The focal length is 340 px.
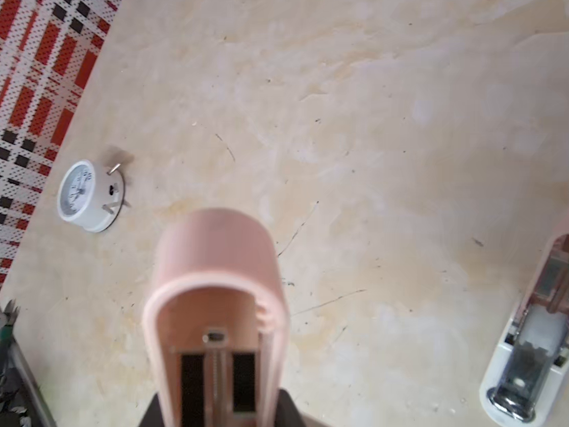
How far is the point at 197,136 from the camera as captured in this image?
383 mm

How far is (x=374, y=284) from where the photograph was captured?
257 mm

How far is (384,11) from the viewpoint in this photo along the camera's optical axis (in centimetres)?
31.2

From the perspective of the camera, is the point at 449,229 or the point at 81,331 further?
the point at 81,331

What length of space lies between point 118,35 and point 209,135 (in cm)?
33.3

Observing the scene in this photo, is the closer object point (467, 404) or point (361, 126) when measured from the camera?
point (467, 404)

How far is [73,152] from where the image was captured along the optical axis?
1.719ft

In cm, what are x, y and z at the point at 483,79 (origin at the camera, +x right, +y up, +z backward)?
(12.7, 8.3, -26.2)

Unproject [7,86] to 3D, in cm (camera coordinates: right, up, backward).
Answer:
(-47.9, 20.9, -51.3)

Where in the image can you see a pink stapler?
(217,291)

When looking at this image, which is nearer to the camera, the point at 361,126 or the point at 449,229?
the point at 449,229

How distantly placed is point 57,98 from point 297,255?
581 mm

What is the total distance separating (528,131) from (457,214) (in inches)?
2.35

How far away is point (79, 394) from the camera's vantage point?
0.369 metres

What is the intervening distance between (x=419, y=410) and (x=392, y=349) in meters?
0.034

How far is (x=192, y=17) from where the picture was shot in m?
0.449

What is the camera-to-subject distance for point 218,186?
1.144 feet

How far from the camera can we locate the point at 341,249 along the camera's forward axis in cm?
27.4
